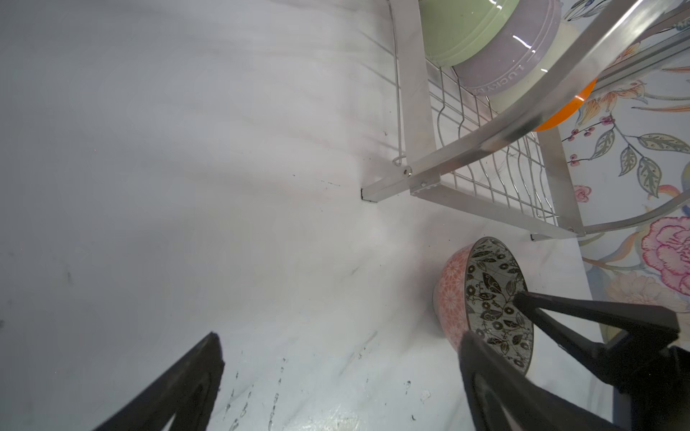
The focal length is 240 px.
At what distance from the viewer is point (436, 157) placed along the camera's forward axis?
164 millimetres

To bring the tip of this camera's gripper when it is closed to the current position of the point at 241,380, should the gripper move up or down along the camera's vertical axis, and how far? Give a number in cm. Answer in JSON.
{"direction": "down", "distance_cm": 4.6}

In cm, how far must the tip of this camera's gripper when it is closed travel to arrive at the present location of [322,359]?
9.8

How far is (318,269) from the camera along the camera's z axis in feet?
0.62

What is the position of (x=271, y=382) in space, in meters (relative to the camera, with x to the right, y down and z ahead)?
(-0.045, 0.104, 0.155)

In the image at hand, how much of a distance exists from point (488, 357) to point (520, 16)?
30.8cm

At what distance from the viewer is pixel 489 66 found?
10.61 inches

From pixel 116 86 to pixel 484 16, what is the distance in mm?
290

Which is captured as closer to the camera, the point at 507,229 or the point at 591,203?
the point at 507,229

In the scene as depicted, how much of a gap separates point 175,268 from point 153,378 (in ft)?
0.17

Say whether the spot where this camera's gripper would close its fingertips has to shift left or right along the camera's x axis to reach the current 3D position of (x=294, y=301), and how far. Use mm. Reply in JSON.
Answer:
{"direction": "left", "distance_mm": 33}

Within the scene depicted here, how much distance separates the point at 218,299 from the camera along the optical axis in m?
0.15

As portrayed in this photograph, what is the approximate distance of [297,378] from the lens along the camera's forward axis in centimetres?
16.4

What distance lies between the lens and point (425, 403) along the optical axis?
0.22 meters

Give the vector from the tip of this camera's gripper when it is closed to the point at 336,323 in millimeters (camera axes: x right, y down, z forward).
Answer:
(-3, 32, 95)

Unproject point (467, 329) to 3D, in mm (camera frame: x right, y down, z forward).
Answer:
(97, 87, 187)

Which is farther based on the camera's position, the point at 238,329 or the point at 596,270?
the point at 596,270

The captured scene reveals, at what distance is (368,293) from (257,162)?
137 mm

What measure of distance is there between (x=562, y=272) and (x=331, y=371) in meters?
0.54

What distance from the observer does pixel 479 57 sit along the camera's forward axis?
269 millimetres

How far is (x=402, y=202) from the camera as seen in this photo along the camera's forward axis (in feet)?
0.85

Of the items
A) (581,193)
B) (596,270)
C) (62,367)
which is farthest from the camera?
(581,193)

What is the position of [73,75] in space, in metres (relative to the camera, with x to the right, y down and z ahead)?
(-0.148, -0.069, 0.133)

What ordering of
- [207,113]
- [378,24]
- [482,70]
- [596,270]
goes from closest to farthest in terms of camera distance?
1. [207,113]
2. [482,70]
3. [378,24]
4. [596,270]

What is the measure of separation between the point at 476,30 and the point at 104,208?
0.31 meters

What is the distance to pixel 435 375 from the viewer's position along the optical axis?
0.768 feet

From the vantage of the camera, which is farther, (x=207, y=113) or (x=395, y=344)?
(x=395, y=344)
